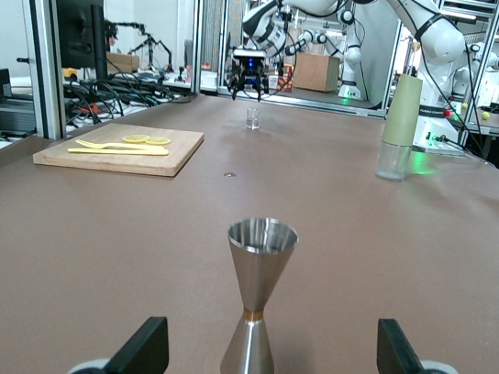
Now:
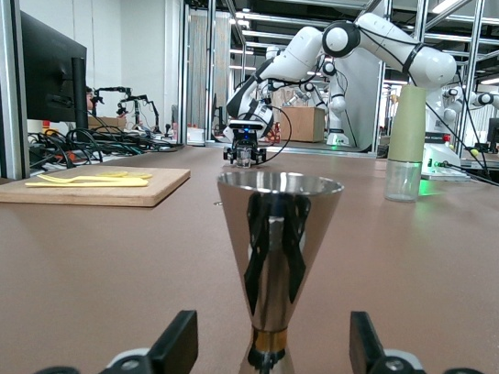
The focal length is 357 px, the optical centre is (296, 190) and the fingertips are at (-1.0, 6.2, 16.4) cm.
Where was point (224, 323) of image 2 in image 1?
[228, 289]
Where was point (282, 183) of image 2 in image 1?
[265, 235]
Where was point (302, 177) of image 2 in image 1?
[277, 225]
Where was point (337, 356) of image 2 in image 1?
[307, 321]
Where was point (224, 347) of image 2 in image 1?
[228, 307]
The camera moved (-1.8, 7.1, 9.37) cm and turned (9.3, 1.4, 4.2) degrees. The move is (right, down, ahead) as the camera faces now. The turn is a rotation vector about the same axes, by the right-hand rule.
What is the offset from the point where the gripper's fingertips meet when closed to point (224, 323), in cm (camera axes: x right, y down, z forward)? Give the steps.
Match in image 1: (228, 289)
Lens distortion: small
With the camera's turn undone = (228, 289) rotated by (-9.3, -1.4, -4.2) degrees = (225, 361)
Disparity in y = 361 - 323 = 38 px
Pixels from centre = 361 - 190 = 171 px
Depth = (focal length * move down - pixels from centre * move ahead) / disparity = (357 * 7.1 - 171 * 9.37) / 38 = (2534.7 - 1602.27) / 38 = 932.43 / 38 = 24.5 cm
Right of the camera = (x - centre x) * depth / focal length = (224 - 296) * 24.5 / 357 = -4.9 cm
Down from the camera = (y - centre y) * depth / focal length = (323 - 190) * 24.5 / 357 = 9.1 cm
Offset = (right, down, depth) - fingertips = (-4.9, 9.1, 24.5) - (-1.0, 6.2, 16.4) = (-3.9, 2.9, 8.1) cm
Between the fingers? no
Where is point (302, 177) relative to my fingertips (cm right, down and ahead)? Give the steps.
Match in image 1: (277, 225)
Lens distortion: small
With the camera's turn undone = (277, 225) rotated by (-9.3, -1.4, -4.2) degrees = (272, 287)
Disparity in y = 287 - 177 = 110 px
Pixels from centre = 287 - 190 = 97 px
Depth = (focal length * move down - pixels from centre * move ahead) / disparity = (357 * 7.1 - 97 * 9.37) / 110 = (2534.7 - 908.89) / 110 = 1625.81 / 110 = 14.8 cm
Right of the camera = (x - centre x) * depth / focal length = (302 - 296) * 14.8 / 357 = 0.2 cm
Down from the camera = (y - centre y) * depth / focal length = (177 - 190) * 14.8 / 357 = -0.5 cm
Offset = (right, down, depth) - fingertips = (0.2, -0.5, 14.8) - (-1.0, 6.2, 16.4) = (1.2, -6.7, -1.6) cm
Between the fingers? no
